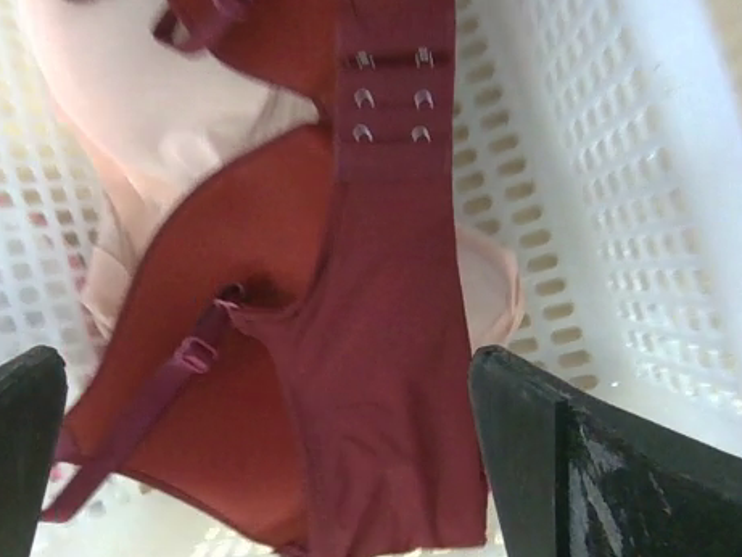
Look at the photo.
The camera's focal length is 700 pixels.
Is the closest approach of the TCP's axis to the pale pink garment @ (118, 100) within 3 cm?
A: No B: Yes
A: No
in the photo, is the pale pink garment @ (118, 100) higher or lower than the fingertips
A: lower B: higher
B: higher
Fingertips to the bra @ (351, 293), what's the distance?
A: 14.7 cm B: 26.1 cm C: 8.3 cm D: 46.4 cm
C: 8.3 cm
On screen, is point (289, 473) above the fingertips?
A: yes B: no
B: no
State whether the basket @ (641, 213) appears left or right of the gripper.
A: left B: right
B: right
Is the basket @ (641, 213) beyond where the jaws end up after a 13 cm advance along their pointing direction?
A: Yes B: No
B: No
